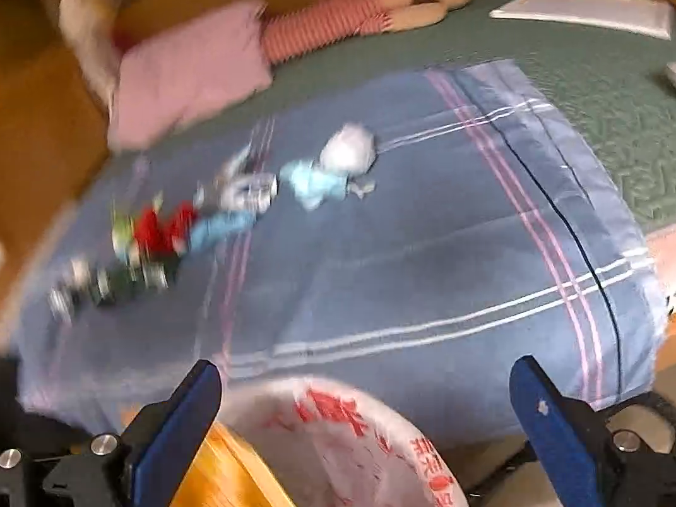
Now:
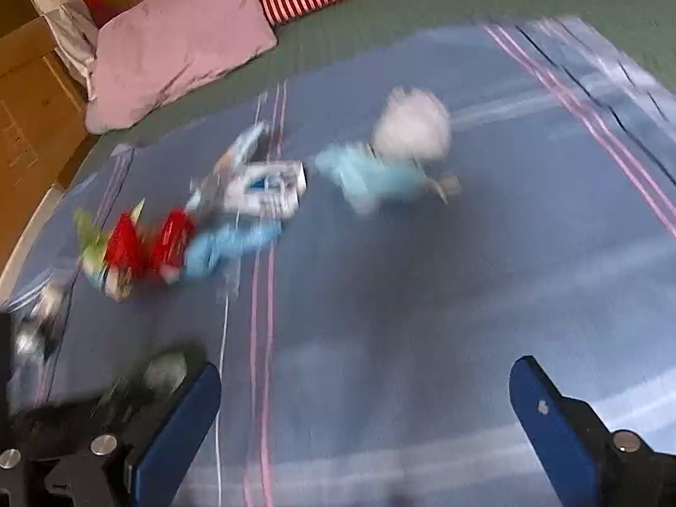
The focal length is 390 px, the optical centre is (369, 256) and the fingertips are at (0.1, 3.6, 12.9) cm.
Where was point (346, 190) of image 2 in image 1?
[296, 193]
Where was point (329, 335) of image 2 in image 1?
[276, 280]
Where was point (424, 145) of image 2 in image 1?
[350, 162]
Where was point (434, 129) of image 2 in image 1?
[359, 151]
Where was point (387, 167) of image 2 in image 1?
[325, 177]
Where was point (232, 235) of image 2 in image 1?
[223, 223]
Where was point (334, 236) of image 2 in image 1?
[287, 222]
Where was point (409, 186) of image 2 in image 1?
[338, 189]
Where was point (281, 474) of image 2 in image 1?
[235, 358]
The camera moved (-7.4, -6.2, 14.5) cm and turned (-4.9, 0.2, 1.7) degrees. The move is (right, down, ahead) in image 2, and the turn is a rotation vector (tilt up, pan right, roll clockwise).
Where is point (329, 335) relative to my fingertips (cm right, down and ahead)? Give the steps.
Same point in image 1: (276, 280)
Lens distortion: small
Corrected for the turn = (276, 280) rotated by (4.9, -0.2, -1.7) degrees = (275, 249)
Disparity in y = 249 - 335 = -86 px
Pixels from centre = 249 - 256 = -7 px
Depth = (focal length * move down - pixels from centre * move ahead) / disparity = (390 * (-6.2) - (-7) * 14.5) / (-86) = (-2418 - (-101.5)) / (-86) = -2316.5 / (-86) = 26.9 cm
Right of the camera = (x - centre x) * depth / focal length = (329 - 369) * 26.9 / 390 = -2.8 cm
Down from the camera = (y - centre y) * depth / focal length = (335 - 256) * 26.9 / 390 = 5.4 cm
Offset = (right, down, depth) - fingertips = (-2.8, 5.4, 26.9) - (0.1, 3.6, 12.9) = (-2.9, 1.8, 14.0) cm
Would the fingertips close on that exact spot? no
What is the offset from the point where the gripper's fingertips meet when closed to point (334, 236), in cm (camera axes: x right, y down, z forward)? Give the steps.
Same point in image 1: (287, 222)
Lens distortion: small
Corrected for the turn = (287, 222) rotated by (4.9, -0.2, -1.7) degrees = (283, 191)
Disparity in x = 283 - 334 = -51 px
Pixels from centre = 283 - 369 = -86 px
Depth = (focal length * move right - pixels from centre * move ahead) / disparity = (390 * (-7.4) - (-86) * 14.5) / (-51) = (-2886 - (-1247)) / (-51) = -1639 / (-51) = 32.1 cm
Right of the camera = (x - centre x) * depth / focal length = (334 - 369) * 32.1 / 390 = -2.9 cm
Down from the camera = (y - centre y) * depth / focal length = (236 - 256) * 32.1 / 390 = -1.6 cm
Offset = (right, down, depth) - fingertips = (-2.9, -1.6, 32.1) - (0.1, 3.6, 12.9) = (-3.0, -5.2, 19.2) cm
Would the fingertips close on that exact spot? no
